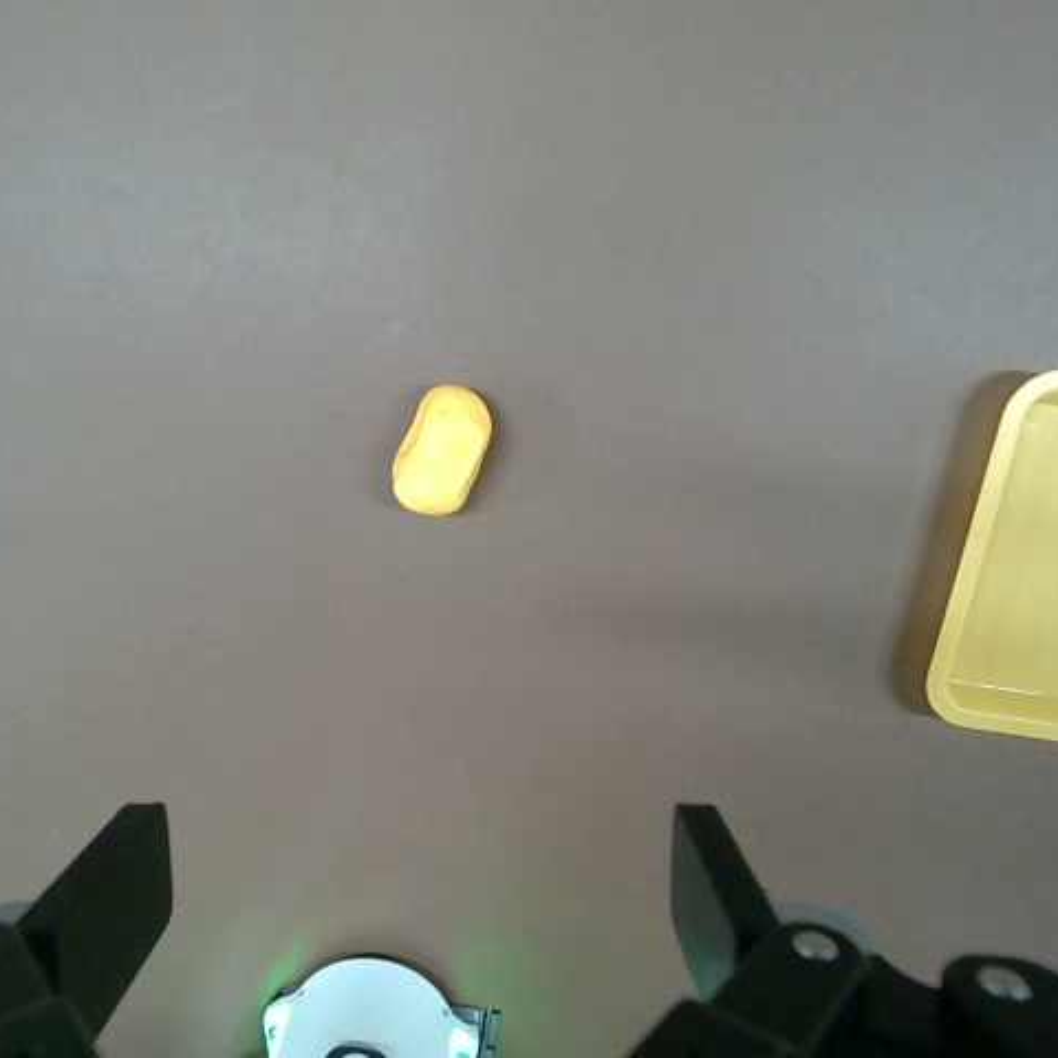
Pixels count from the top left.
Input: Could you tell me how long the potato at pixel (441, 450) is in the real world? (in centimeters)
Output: I'd guess 9.5 cm.
